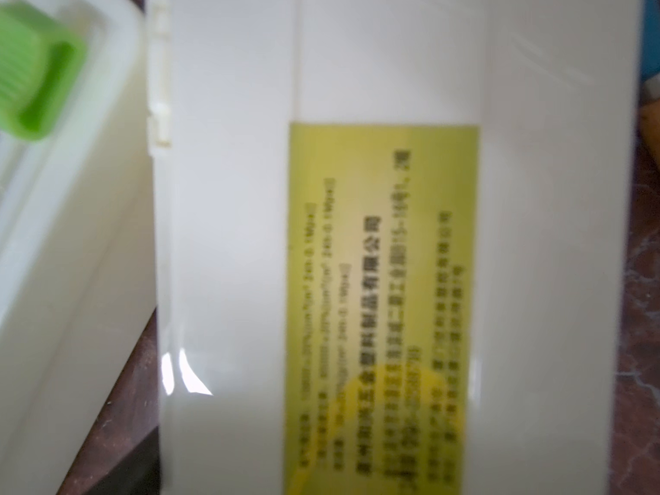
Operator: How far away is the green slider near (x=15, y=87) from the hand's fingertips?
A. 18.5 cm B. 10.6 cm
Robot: B
